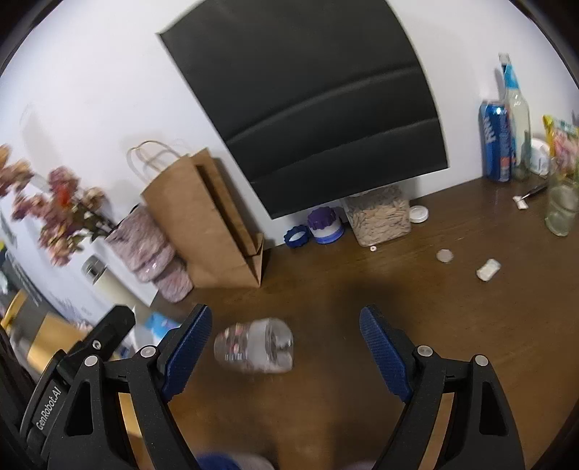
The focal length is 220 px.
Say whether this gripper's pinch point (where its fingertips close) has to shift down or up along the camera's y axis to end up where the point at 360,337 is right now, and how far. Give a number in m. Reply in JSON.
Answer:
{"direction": "down", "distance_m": 0.075}

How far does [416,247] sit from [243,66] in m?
0.335

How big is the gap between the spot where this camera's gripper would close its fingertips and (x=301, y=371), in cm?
16.8

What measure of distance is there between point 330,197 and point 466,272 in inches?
8.36

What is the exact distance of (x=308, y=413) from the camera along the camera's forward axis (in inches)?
7.77

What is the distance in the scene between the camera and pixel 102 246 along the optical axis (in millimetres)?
451

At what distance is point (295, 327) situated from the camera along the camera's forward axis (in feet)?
0.989

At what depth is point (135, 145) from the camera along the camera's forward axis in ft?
1.158

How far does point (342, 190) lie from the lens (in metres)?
0.256

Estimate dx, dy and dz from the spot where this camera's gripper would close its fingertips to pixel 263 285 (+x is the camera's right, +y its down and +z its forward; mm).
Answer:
(-43, 36, 274)

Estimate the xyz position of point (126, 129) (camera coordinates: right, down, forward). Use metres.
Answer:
(-0.332, -0.241, 0.328)

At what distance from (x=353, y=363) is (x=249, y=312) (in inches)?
7.86

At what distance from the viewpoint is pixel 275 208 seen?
29.6cm

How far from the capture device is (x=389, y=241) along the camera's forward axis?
1.101ft

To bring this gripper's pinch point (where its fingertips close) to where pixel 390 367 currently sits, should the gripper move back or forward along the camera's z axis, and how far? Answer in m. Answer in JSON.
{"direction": "back", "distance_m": 0.057}

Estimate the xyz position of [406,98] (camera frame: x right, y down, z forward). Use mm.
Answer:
(123, -150, 165)

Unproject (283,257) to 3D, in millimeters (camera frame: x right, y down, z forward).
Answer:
(-5, 24, 436)

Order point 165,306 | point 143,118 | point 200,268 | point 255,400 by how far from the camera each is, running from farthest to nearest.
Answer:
point 165,306, point 200,268, point 143,118, point 255,400

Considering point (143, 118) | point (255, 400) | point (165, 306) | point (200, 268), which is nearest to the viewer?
point (255, 400)

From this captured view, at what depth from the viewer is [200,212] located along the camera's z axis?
0.352 meters

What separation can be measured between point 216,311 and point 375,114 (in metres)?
0.411

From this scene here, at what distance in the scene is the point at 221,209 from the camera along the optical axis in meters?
0.378

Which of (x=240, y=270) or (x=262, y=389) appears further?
(x=240, y=270)

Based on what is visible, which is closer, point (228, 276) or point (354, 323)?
point (354, 323)

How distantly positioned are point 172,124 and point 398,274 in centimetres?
45.6

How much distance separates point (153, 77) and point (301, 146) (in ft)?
1.072

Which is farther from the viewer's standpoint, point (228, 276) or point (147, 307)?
point (147, 307)
